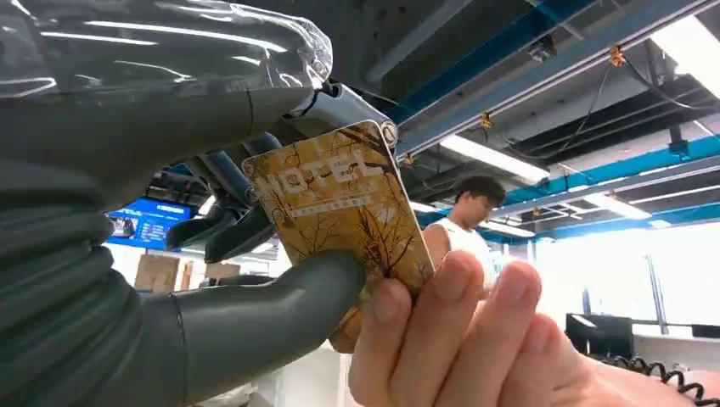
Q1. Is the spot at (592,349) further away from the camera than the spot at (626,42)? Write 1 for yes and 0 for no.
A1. 1

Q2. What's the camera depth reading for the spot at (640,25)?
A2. ~1.92 m

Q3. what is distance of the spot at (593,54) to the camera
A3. ~2.10 m

